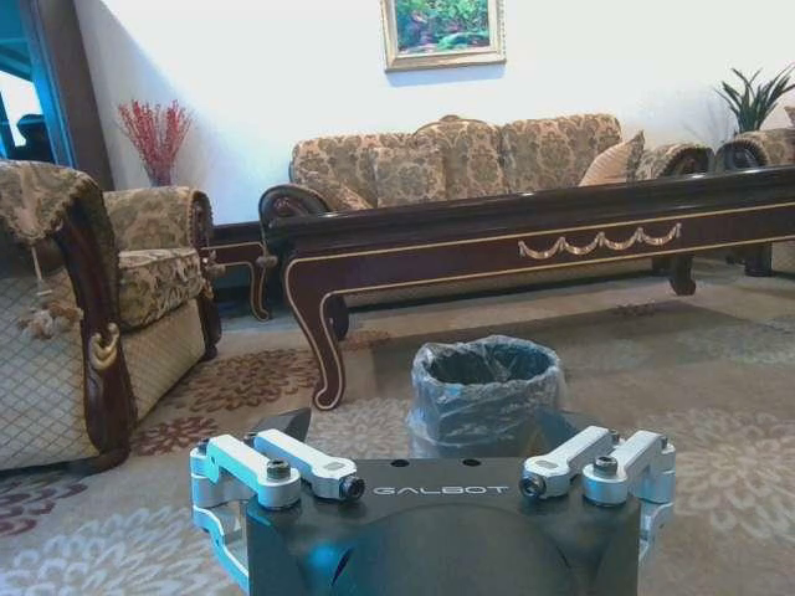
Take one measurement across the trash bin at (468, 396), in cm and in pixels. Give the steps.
Real size ≈ 21.1 cm
Opposite edges: (415, 396), (562, 396)
Size in pixels = 562 - 415 = 147 px
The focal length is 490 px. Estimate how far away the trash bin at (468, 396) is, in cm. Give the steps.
Depth = focal length × real size / size in pixels = 490 × 21.1 / 147 = 70.3 cm
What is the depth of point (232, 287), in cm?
272.0
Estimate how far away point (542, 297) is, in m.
2.399
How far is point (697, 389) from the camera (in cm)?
118.8
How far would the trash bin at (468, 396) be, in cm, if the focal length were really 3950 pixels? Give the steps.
Depth = focal length × real size / size in pixels = 3950 × 21.1 / 147 = 567.0 cm
